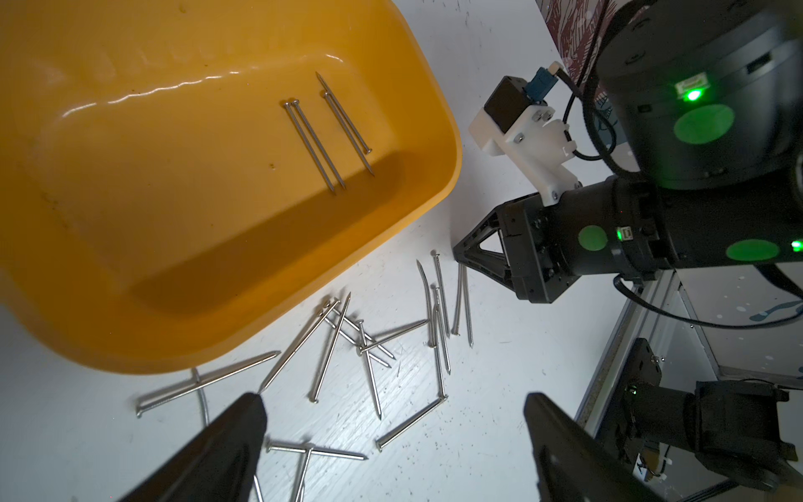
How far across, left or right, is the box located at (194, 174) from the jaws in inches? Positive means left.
5.1
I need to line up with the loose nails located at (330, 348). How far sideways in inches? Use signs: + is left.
1.9
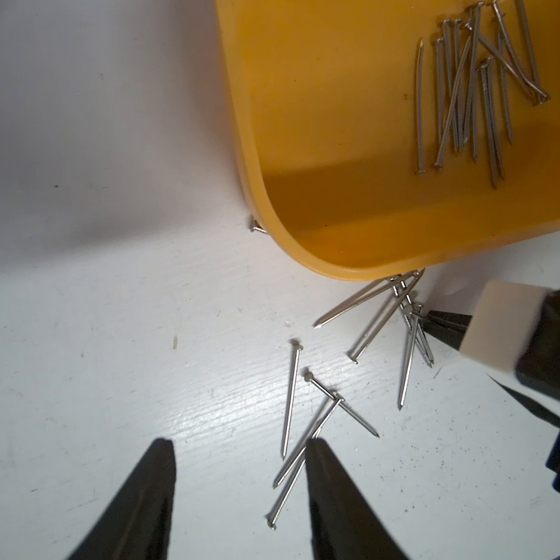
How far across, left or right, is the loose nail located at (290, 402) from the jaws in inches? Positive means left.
-1.2
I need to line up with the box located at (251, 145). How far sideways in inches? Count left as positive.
-0.1
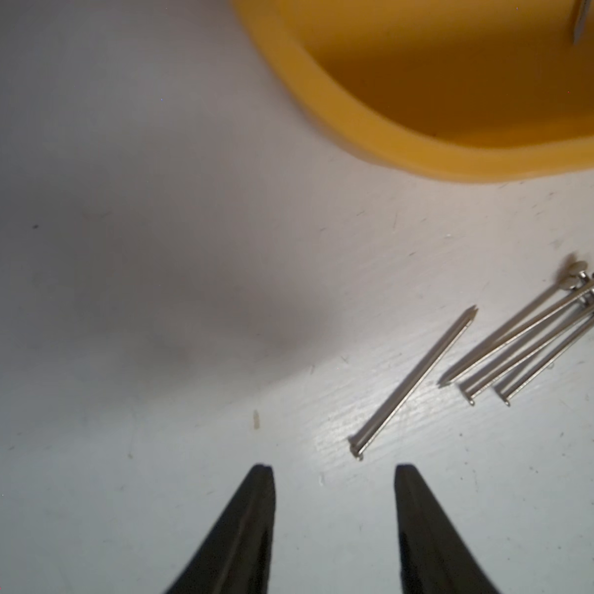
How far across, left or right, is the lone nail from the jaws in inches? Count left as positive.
-1.3
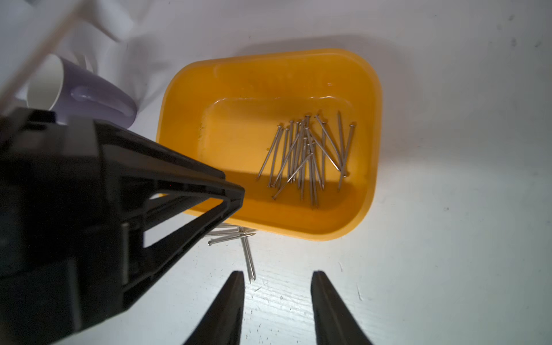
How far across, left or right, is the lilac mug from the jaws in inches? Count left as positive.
9.9
